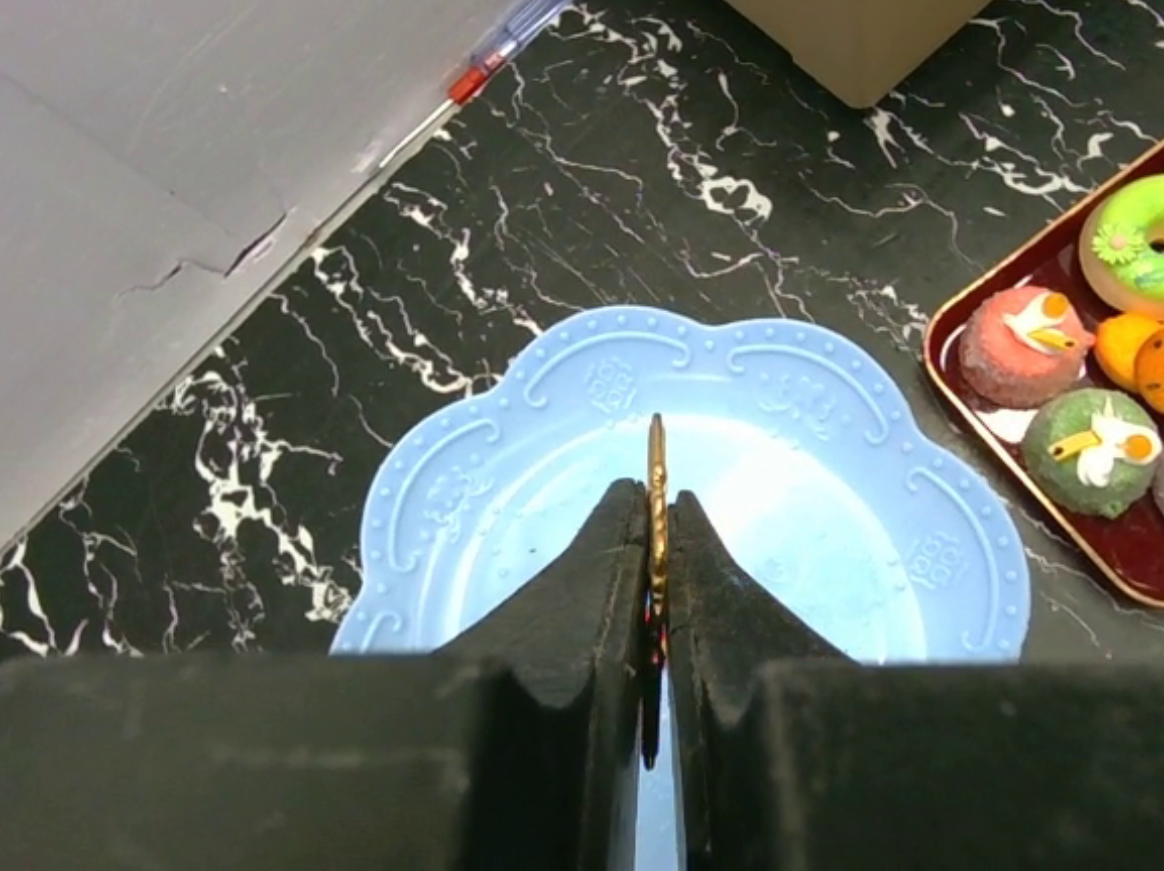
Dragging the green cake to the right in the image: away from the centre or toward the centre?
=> away from the centre
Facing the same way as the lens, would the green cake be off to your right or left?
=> right
